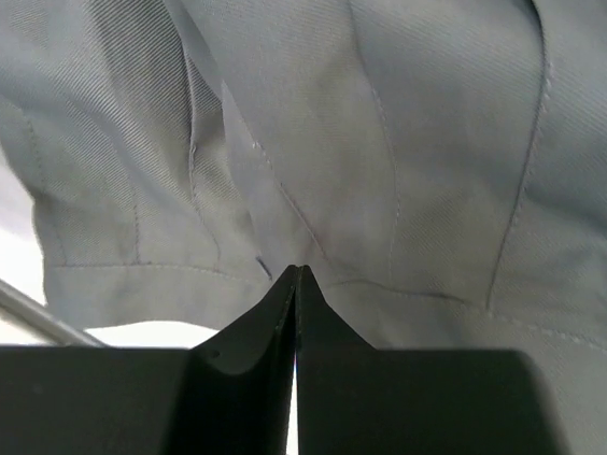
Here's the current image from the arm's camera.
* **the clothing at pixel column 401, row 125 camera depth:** 13.3cm
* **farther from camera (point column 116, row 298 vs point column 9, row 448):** Point column 116, row 298
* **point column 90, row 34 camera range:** 15.5cm
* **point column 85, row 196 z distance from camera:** 21.0cm
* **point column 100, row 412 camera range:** 3.1cm
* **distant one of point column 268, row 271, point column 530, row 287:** Point column 268, row 271
